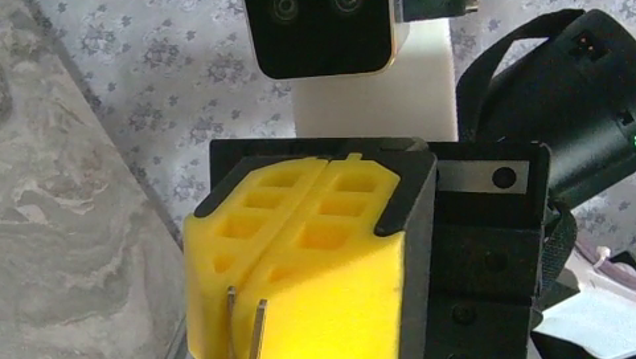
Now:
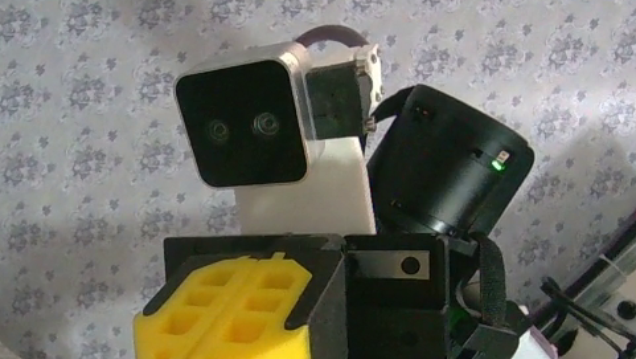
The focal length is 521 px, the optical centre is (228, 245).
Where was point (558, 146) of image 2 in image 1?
out of view
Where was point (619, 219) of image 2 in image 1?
out of view
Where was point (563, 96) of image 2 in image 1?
out of view
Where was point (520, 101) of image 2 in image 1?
out of view
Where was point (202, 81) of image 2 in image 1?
moved
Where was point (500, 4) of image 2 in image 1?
out of view
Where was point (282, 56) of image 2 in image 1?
out of view
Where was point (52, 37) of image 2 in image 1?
out of view
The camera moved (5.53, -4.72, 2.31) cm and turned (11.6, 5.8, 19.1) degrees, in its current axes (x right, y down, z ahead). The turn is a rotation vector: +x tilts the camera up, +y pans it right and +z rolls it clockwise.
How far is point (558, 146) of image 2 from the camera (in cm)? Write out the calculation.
In image 1: out of view, so can't triangulate
Depth ≈ 68.4 cm
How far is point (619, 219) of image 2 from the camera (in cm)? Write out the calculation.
In image 1: out of view, so can't triangulate
Depth ≈ 71.0 cm
